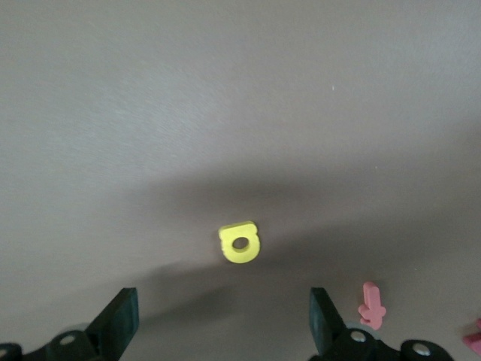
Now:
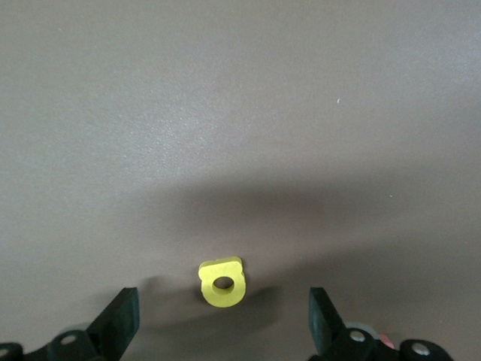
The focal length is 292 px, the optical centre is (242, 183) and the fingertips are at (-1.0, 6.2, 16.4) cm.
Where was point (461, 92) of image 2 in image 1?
[431, 81]
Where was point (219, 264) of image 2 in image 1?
[236, 227]
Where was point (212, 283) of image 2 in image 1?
[232, 243]
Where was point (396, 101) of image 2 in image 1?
[380, 88]
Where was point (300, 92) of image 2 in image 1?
[301, 80]
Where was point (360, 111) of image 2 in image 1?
[351, 97]
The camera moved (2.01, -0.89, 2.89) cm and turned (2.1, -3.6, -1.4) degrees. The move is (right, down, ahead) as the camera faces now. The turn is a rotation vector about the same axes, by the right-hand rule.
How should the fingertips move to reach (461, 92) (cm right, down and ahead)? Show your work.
In image 1: (431, 81)
Lens distortion: small
Corrected for the turn = (431, 81) rotated by (-2.1, 3.6, 1.4) degrees = (458, 94)
Parallax in x = 458 − 461 = -3 px, too small to triangulate
Estimated depth ≈ 16.3 cm
Right of the camera ≈ 12.4 cm
Down from the camera ≈ -5.2 cm
Offset = (right, down, depth) − fingertips = (12.4, -5.2, 16.3) − (-1.0, 6.2, 16.4) = (13.4, -11.4, -0.1) cm
Is that point where the fingertips would close? no
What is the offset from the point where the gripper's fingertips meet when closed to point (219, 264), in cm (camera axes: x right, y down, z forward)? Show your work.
In image 1: (236, 227)
Lens distortion: small
Corrected for the turn = (236, 227) rotated by (-2.1, 3.6, 1.4) degrees = (253, 238)
Parallax in x = 253 − 219 = 34 px
Pixels from centre = 253 − 242 = 11 px
Depth = (focal length × move right − pixels from centre × move ahead) ÷ parallax = (292 × 2.01 − 11 × 2.89) ÷ 34 = (586.92 − 31.79) ÷ 34 = 555.13 ÷ 34 = 16.3 cm
Right of the camera = (x − centre x) × depth ÷ focal length = (219 − 242) × 16.3 ÷ 292 = -1.3 cm
Down from the camera = (y − centre y) × depth ÷ focal length = (264 − 183) × 16.3 ÷ 292 = 4.5 cm
Offset = (right, down, depth) − fingertips = (-1.3, 4.5, 16.3) − (-1.0, 6.2, 16.4) = (-0.3, -1.7, -0.1) cm
Is that point where the fingertips would close? maybe
